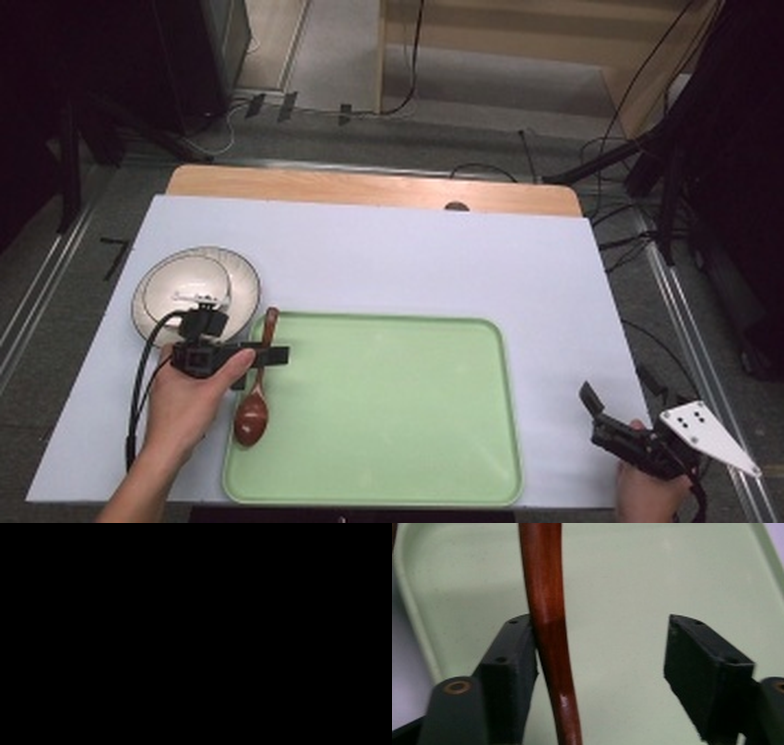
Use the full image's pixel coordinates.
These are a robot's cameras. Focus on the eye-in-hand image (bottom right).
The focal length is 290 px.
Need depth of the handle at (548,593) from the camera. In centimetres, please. 8.8 cm
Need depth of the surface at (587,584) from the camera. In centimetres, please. 17.0 cm
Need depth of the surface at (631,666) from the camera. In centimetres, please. 17.5 cm
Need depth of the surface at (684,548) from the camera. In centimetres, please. 24.4 cm
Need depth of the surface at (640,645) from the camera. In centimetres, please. 18.5 cm
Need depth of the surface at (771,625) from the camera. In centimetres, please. 31.0 cm
